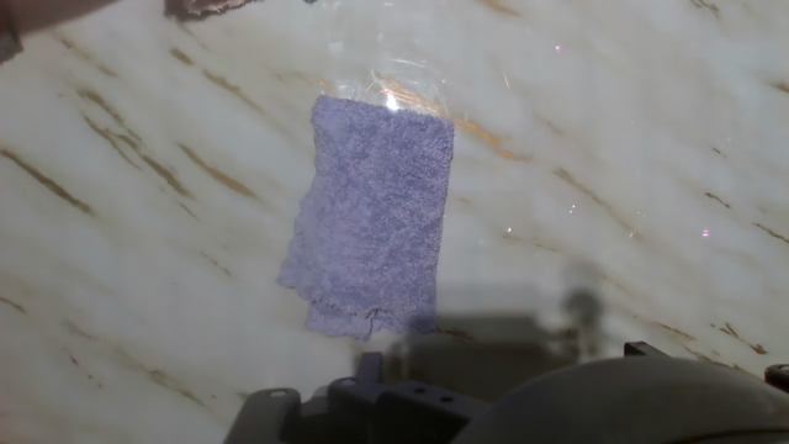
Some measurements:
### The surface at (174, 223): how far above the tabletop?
Its height is 0 mm.

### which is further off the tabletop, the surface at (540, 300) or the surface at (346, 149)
It's the surface at (346, 149).

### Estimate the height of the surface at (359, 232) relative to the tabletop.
It's 26 mm up.

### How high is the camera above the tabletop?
The camera is at 426 mm.

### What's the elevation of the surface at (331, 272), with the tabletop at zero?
It's 24 mm up.

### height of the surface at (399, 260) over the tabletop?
Its height is 25 mm.

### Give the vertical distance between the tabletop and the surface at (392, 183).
It's 33 mm up.

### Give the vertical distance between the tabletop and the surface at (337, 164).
Its height is 30 mm.

